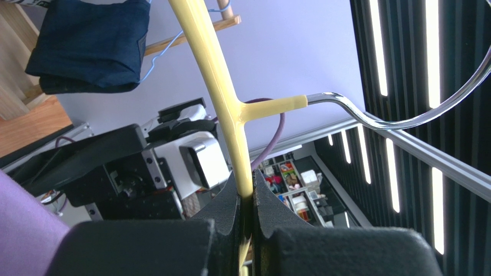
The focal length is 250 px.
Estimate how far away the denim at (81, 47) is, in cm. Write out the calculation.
Real span ~ 23.1 cm
Endpoints: (35, 47), (144, 47)
Span in pixels = 144 - 35 = 109 px
Distance = focal length * real span / span in pixels = 250 * 23.1 / 109 = 53.0 cm
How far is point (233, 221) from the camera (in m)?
0.074
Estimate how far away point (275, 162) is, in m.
5.613
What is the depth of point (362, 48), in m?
2.988
